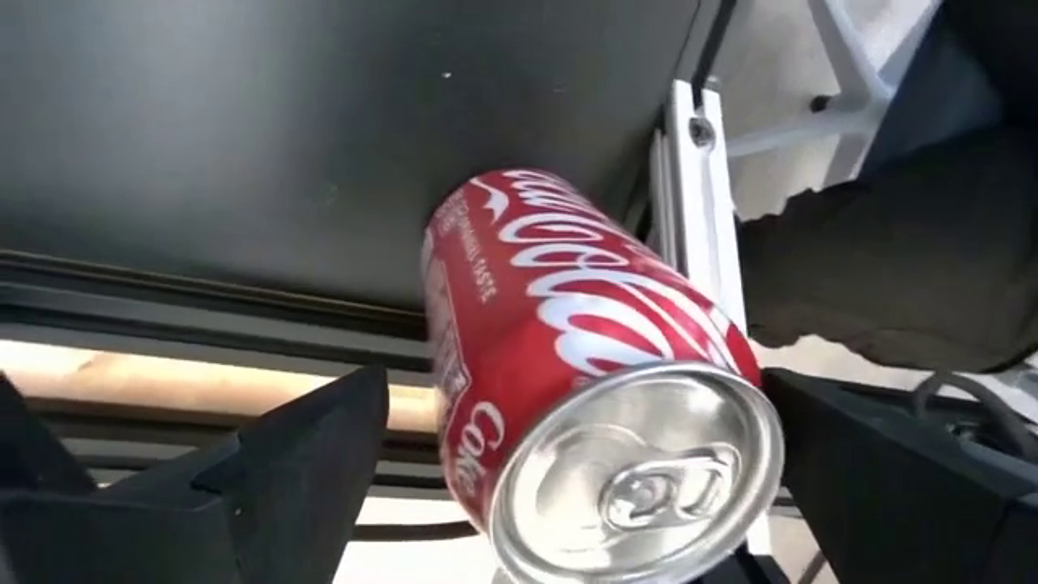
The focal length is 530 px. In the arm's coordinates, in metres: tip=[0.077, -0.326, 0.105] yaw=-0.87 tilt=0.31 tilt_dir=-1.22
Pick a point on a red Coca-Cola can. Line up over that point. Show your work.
Red Coca-Cola can: pixel (586, 424)
Spot straight below the gripper: (573, 389)
Error right in the image ≈ -0.007 m, after correcting for the viewing angle (in raw pixels, the point is right of the landing spot)
Error up in the image ≈ 0.011 m, after correcting for the viewing angle (in raw pixels, the point is below the landing spot)
Image right, in the arm's axes = (cos(yaw), sin(yaw)) = (cos(-0.87), sin(-0.87)) = (0.645, -0.764)
Image up, in the arm's axes = (-sin(yaw), cos(yaw)) = (0.764, 0.645)
Move = error right × image right + error up × image up = -0.007 × (0.645, -0.764) + 0.011 × (0.764, 0.645) = (0.004, 0.012) m
Target = tip + move = (0.077, -0.326) + (0.004, 0.012) = (0.081, -0.314) m
Distance to move = √(0.004² + 0.012²) = 0.013 m
Already lined up (within 0.02 m)? 0.013 < 0.02, so yes
